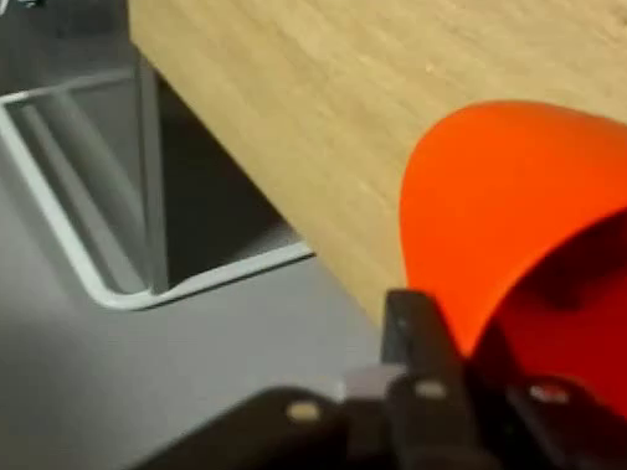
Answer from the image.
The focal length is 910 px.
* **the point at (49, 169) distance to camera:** 1.477 meters
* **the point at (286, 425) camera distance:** 0.115 meters
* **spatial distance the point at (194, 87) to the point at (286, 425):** 0.659 meters
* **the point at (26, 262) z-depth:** 1.392 meters
